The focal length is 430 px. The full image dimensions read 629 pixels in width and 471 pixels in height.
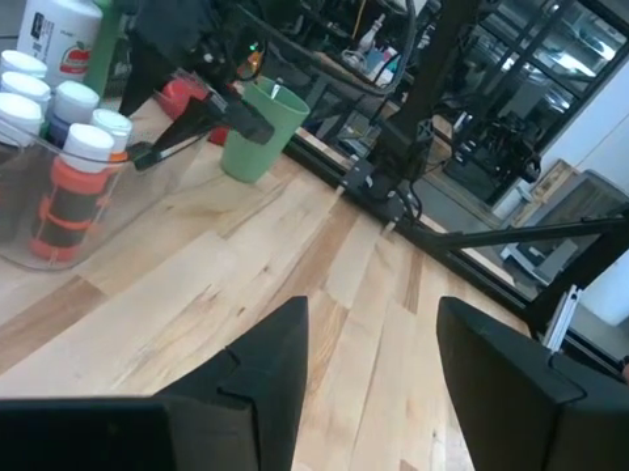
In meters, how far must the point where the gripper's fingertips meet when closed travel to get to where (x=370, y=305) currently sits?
0.408

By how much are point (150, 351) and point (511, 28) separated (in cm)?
423.6

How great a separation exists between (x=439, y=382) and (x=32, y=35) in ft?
1.620

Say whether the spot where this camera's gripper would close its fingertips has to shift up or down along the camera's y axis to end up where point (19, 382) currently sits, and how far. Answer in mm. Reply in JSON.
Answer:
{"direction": "down", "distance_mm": 63}

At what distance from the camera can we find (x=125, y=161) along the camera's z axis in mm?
318

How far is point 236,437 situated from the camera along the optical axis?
0.048 metres

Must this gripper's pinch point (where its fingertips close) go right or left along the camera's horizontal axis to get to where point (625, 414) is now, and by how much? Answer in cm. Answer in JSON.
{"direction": "right", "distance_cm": 1.8}

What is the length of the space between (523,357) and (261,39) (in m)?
0.382

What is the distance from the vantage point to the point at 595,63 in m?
3.501

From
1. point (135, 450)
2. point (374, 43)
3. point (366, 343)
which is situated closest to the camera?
point (135, 450)

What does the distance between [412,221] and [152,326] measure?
0.519 meters

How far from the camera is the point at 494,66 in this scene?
3724 millimetres

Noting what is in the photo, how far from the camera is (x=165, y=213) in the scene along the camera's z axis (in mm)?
439

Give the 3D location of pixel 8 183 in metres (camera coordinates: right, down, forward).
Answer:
(-0.192, -0.032, 0.279)

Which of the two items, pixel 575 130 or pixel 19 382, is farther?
pixel 575 130

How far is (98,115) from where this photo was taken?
311 millimetres

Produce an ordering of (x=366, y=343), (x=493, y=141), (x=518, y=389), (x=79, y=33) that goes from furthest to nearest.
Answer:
(x=493, y=141) → (x=366, y=343) → (x=79, y=33) → (x=518, y=389)

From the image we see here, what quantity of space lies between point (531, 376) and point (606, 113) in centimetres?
443.3

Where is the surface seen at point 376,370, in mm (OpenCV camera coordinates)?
(63, 136, 420)

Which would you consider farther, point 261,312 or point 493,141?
point 493,141

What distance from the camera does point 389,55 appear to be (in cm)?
233.4

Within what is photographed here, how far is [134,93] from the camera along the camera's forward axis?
0.394 m

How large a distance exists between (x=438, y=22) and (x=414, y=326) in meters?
0.401

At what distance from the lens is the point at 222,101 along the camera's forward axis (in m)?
0.374

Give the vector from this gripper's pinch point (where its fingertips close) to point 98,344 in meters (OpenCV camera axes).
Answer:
(-0.161, 0.053, 0.183)

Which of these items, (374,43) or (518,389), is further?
(374,43)

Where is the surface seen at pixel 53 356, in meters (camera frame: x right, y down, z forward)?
(-0.160, 0.075, 0.270)
